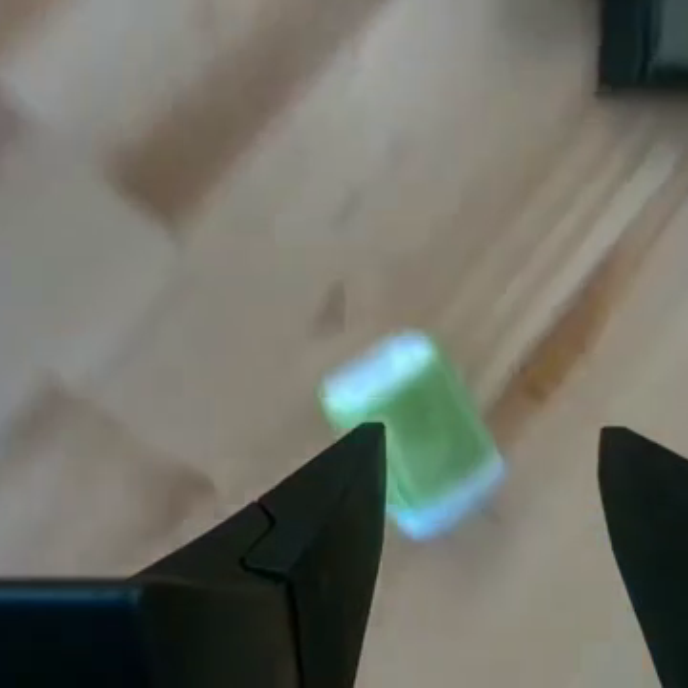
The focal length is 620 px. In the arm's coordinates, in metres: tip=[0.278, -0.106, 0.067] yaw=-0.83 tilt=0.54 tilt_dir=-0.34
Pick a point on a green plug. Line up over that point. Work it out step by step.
Green plug: pixel (413, 430)
Going straight down, the gripper lands at: (415, 423)
Offset right in the picture ≈ -0.001 m
Offset up in the picture ≈ -0.002 m
Picture right, in the arm's axes = (cos(yaw), sin(yaw)) = (cos(-0.83), sin(-0.83)) = (0.675, -0.738)
Picture up, in the arm's axes = (-sin(yaw), cos(yaw)) = (0.738, 0.675)
Move = offset right × picture right + offset up × picture up = -0.001 × (0.675, -0.738) + (-0.002) × (0.738, 0.675) = (-0.002, -0.001) m
Target = tip + move = (0.278, -0.106) + (-0.002, -0.001) = (0.276, -0.107) m
Length of the move = √((-0.002)² + (-0.001)²) = 0.002 m
Lined up before the move (within 0.02 m)? 0.002 < 0.02, so yes
